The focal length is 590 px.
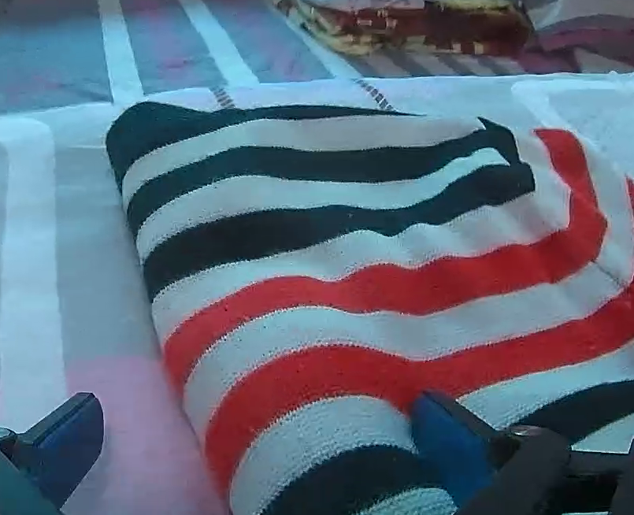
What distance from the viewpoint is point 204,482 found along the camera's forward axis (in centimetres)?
17.7

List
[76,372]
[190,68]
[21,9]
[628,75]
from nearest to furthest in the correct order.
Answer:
[76,372] → [628,75] → [190,68] → [21,9]

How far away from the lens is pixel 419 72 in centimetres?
110.3

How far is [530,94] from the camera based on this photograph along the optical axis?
0.43 meters

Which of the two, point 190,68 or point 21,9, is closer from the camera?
point 190,68

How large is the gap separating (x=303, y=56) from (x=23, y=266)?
0.99 metres

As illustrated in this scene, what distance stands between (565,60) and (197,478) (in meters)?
1.39

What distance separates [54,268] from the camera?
0.24 meters

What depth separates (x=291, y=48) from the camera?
1158mm

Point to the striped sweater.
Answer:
(386, 269)

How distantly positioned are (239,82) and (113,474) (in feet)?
3.04

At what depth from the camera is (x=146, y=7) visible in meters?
1.32

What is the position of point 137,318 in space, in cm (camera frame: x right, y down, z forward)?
(-7.1, 2.4, 22.4)

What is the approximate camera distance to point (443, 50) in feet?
3.99

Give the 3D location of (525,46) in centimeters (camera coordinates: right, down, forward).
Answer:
(50.4, -49.7, 127.6)

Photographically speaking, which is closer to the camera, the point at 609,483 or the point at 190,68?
the point at 609,483

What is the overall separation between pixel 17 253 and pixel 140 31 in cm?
111.6

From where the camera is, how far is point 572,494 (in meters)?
0.09
